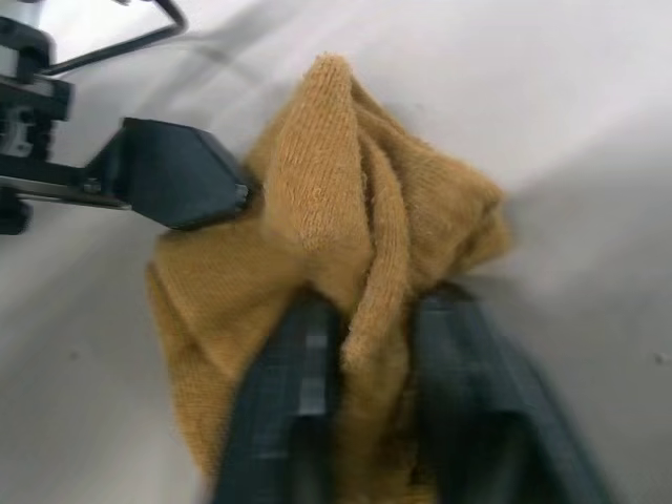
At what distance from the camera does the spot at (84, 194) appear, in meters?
approximately 0.129 meters
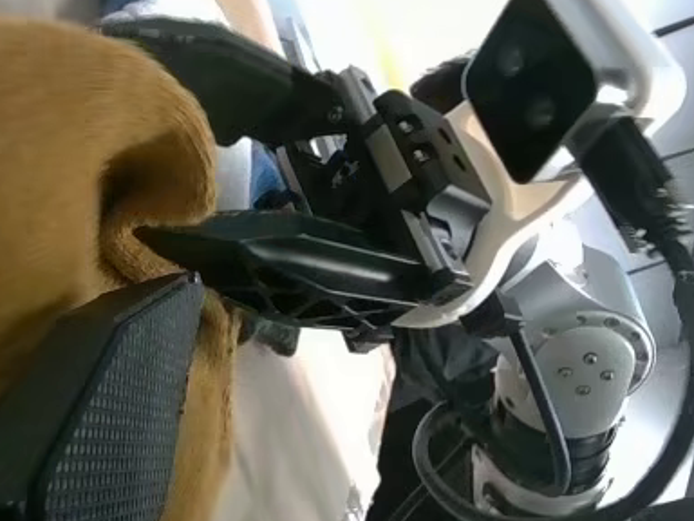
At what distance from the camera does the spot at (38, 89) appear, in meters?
approximately 0.094 meters
